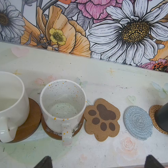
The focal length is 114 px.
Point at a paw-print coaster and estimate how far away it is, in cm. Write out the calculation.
Location: (101, 119)
Endpoints: (92, 134), (113, 105)
Apparent size = √((113 - 92)² + (134 - 105)²) = 36 px
Physical size ≈ 11.4 cm
Distance = focal length · physical size / apparent size = 114 · 11.4 / 36 = 36.1 cm
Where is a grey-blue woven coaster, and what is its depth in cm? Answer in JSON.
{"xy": [137, 123], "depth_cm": 37.1}
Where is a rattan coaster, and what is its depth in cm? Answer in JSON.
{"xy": [152, 111], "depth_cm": 41.8}
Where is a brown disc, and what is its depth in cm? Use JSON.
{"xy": [28, 123], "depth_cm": 27.3}
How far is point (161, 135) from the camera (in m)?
0.381
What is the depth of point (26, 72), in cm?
35.6
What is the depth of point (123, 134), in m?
0.343
